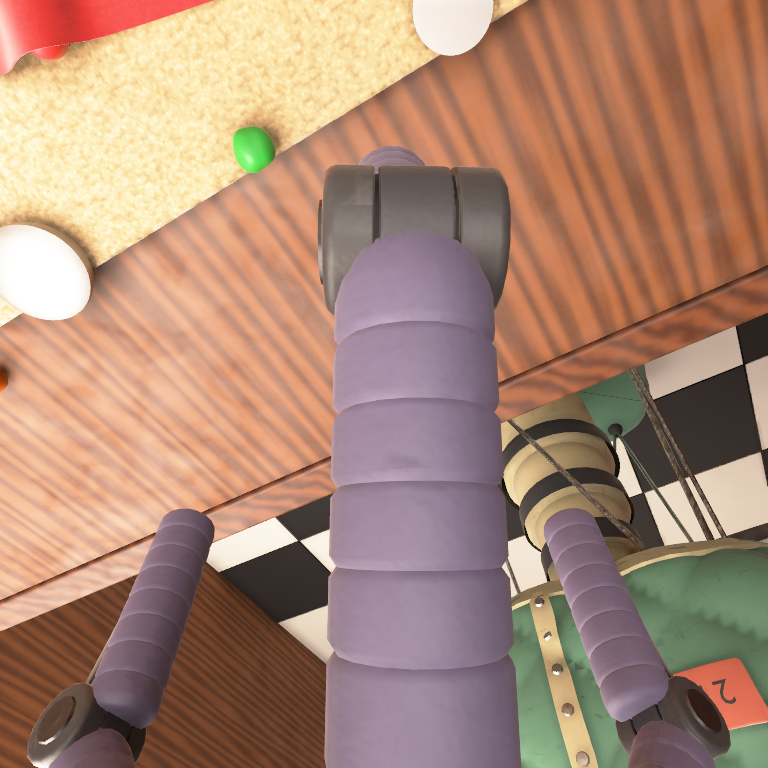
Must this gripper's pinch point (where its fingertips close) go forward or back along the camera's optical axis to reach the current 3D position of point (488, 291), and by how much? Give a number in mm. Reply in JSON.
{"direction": "back", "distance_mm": 85}

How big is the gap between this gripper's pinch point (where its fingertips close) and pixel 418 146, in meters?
0.233

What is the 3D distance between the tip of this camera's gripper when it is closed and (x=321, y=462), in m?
0.320

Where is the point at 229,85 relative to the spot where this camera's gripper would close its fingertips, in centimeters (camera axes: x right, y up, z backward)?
(-7.8, 16.4, -14.8)

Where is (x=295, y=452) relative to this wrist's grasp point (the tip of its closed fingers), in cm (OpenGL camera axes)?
(-7.1, -4.2, -30.9)

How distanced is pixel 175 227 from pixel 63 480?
0.250 m

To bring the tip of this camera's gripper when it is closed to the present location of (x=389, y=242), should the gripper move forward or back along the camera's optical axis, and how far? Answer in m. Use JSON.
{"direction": "back", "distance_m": 0.086}

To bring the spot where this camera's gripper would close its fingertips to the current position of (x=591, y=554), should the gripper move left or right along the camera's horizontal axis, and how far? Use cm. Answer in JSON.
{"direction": "right", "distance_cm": 5.0}

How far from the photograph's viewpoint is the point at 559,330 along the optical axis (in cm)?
38.1

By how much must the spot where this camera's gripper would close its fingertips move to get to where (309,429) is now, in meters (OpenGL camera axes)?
(-0.058, -0.023, -0.296)

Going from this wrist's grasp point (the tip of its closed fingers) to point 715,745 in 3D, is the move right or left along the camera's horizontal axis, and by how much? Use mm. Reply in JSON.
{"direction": "right", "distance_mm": 60}

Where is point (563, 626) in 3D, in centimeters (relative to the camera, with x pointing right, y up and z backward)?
(15.6, -21.0, -47.7)

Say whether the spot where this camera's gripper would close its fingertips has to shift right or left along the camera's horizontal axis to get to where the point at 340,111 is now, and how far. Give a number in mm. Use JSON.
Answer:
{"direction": "left", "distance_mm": 23}

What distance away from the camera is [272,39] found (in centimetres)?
26.8

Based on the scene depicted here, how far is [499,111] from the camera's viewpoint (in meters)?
0.301

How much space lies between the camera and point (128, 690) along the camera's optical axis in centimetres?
10.3

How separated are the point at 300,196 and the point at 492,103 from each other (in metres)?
0.119

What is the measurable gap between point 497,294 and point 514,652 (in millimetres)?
506

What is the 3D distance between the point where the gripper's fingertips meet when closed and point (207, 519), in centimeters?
5.1

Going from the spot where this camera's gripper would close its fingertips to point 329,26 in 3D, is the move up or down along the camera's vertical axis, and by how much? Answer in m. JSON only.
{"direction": "up", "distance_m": 0.185}
